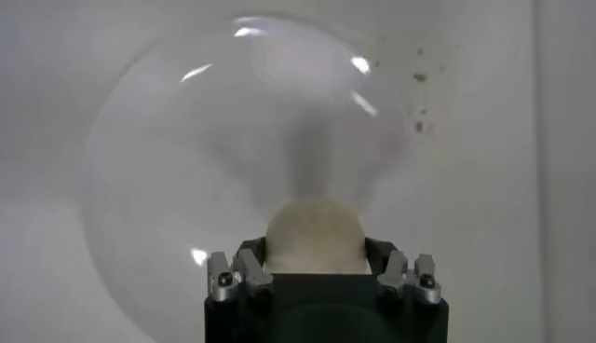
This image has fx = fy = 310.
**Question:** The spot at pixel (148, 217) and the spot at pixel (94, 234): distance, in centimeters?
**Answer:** My estimate is 4.8 centimeters.

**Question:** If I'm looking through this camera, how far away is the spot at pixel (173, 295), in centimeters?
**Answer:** Roughly 27.9 centimeters.

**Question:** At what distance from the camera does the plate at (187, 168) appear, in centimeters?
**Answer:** Somewhere near 28.7 centimeters.

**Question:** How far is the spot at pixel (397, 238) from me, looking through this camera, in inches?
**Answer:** I'd estimate 12.5 inches.

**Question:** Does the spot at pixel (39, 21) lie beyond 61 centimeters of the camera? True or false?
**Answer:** False.

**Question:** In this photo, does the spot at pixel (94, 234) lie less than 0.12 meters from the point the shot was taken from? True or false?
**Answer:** False.

